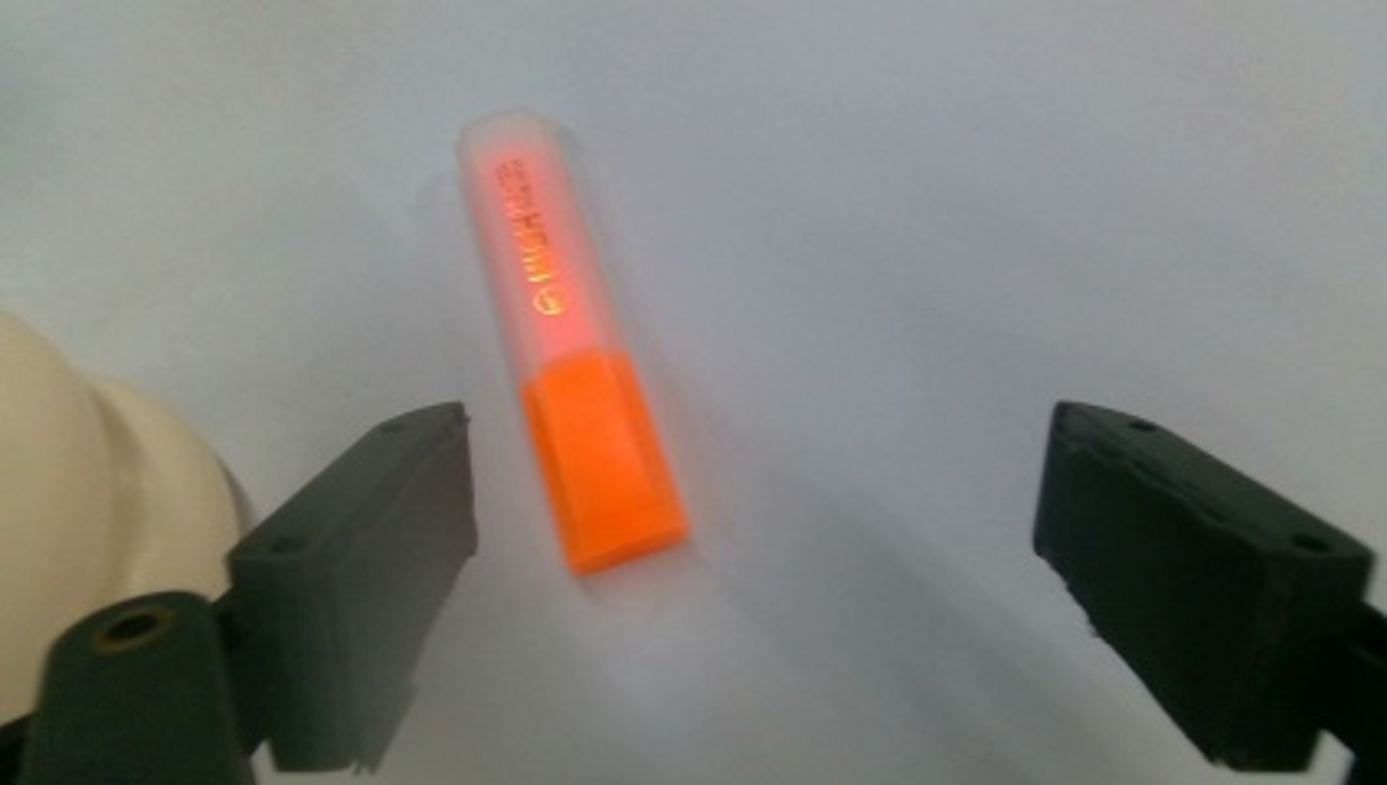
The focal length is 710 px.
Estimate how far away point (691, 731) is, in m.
0.127
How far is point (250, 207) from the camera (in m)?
0.190
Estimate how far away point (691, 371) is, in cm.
15.9
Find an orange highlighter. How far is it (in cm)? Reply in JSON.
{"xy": [613, 498], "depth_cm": 13.7}
